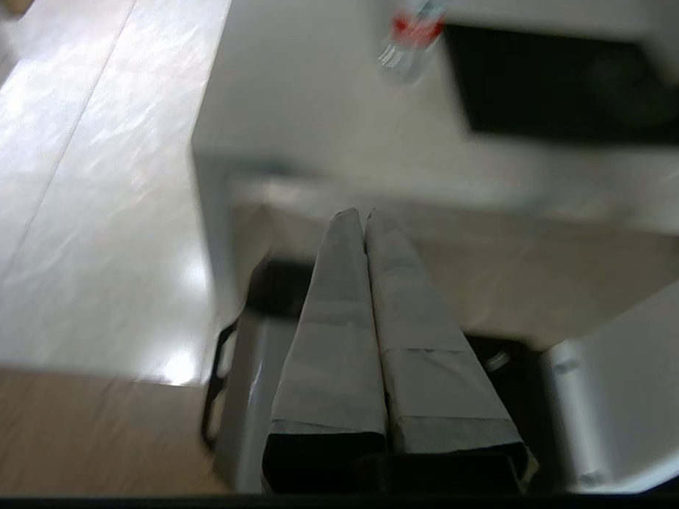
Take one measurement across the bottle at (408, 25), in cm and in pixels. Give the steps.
Physical size ≈ 6.3 cm
Endpoints: (392, 20), (439, 34)
Size in pixels = √((439 − 392)² + (34 − 20)²) = 49 px
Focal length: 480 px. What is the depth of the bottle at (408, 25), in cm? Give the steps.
Distance from the camera = focal length × physical size / size in pixels = 480 × 6.3 / 49 = 61.7 cm
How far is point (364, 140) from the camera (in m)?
0.608
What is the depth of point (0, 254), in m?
1.391
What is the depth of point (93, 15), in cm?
203.8
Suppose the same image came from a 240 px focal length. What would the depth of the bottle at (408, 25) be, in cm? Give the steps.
Distance from the camera = focal length × physical size / size in pixels = 240 × 6.3 / 49 = 30.9 cm
